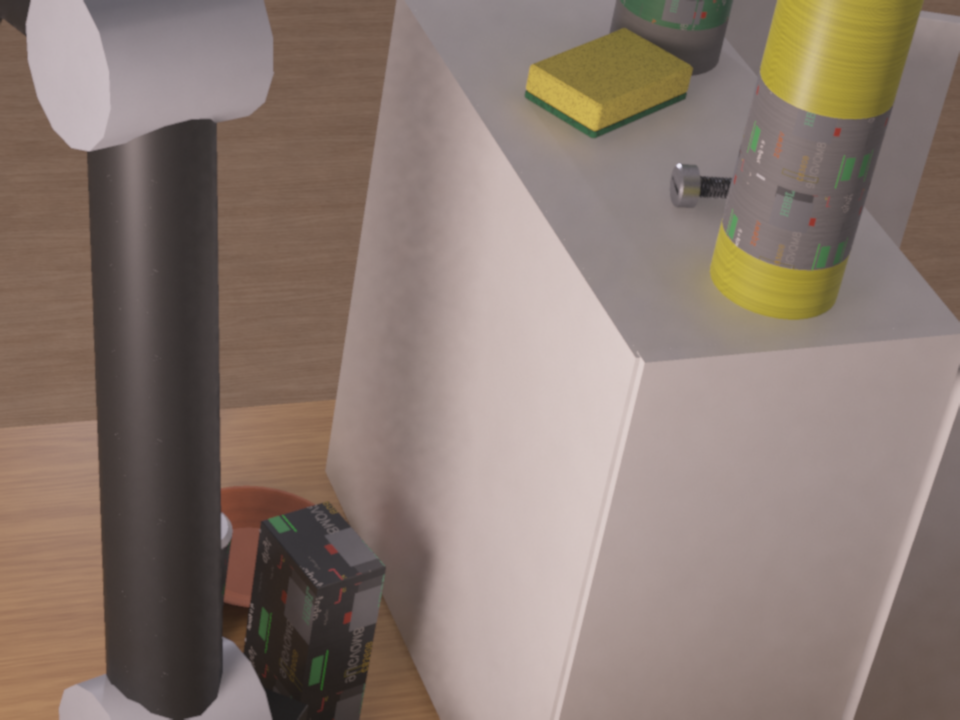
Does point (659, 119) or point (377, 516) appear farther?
point (377, 516)

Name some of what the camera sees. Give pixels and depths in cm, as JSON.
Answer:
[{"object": "sponge", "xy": [608, 82], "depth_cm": 179.0}]

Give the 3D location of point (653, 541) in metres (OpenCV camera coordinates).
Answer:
(0.118, 0.123, 1.663)

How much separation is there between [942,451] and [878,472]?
0.05 m

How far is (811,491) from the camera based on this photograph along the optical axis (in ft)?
5.54

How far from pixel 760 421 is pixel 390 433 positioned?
18.57 inches

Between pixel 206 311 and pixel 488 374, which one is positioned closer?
pixel 206 311

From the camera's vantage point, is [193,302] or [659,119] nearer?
[193,302]

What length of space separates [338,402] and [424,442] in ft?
0.71

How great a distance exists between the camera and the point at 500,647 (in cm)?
182.7

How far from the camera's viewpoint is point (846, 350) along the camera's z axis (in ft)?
5.30

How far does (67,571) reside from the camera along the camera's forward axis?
2037 millimetres

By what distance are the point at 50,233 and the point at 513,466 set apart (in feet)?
7.09

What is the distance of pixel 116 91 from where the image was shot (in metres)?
1.44

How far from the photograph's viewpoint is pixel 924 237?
4201mm

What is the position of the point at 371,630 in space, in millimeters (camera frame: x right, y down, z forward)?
(-83, 208, 1889)

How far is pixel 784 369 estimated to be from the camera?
5.268 ft

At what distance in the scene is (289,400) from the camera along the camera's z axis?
355.5 centimetres
